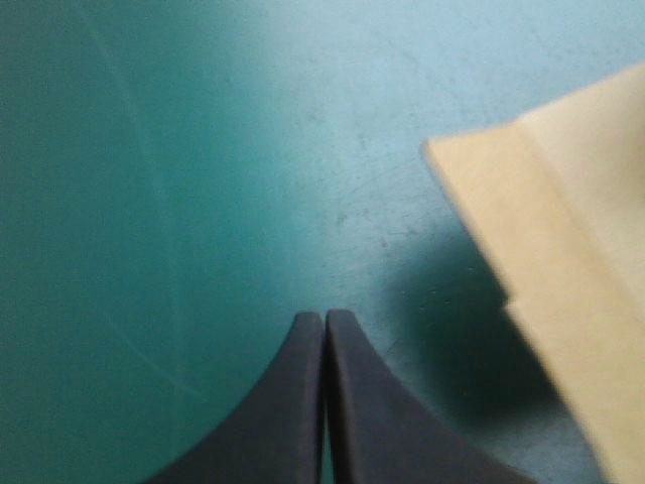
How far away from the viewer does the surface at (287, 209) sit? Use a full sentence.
In camera coordinates, the surface at (287, 209) has a depth of 35.7 cm.

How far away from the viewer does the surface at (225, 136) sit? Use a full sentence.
In camera coordinates, the surface at (225, 136) has a depth of 37.5 cm.

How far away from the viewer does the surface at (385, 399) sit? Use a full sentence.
In camera coordinates, the surface at (385, 399) has a depth of 7.9 cm.

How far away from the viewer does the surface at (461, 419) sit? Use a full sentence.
In camera coordinates, the surface at (461, 419) has a depth of 31.2 cm.

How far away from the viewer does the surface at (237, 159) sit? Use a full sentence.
In camera coordinates, the surface at (237, 159) has a depth of 36.9 cm.

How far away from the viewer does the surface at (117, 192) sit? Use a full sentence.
In camera coordinates, the surface at (117, 192) has a depth of 36.6 cm.

